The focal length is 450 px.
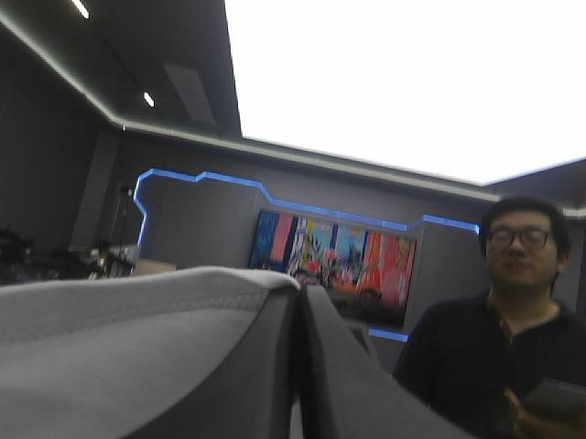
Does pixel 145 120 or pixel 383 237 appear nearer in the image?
pixel 145 120

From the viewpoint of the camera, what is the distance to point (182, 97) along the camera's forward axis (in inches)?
128.91

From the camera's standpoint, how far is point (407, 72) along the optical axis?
2.315 m

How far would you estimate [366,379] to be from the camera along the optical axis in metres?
0.076

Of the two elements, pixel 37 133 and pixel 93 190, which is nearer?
pixel 37 133

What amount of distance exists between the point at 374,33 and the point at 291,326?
6.921ft

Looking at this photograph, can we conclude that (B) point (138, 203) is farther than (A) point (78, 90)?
Yes

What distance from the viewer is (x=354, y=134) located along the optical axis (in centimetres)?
331.6

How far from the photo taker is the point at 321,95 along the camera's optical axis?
274.4 cm

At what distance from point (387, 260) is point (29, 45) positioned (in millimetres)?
4058

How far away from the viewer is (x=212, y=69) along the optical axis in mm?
2747

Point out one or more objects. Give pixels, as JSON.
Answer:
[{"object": "T-shirt", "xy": [119, 311]}]

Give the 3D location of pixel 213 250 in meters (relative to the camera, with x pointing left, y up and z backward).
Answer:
(0.864, -0.575, -5.012)

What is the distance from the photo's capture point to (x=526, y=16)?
1.753 meters

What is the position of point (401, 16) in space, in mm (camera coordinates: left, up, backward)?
(-454, 753, -1888)

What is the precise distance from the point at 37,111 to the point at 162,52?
5.075 feet

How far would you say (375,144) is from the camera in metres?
3.464

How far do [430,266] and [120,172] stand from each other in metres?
3.635
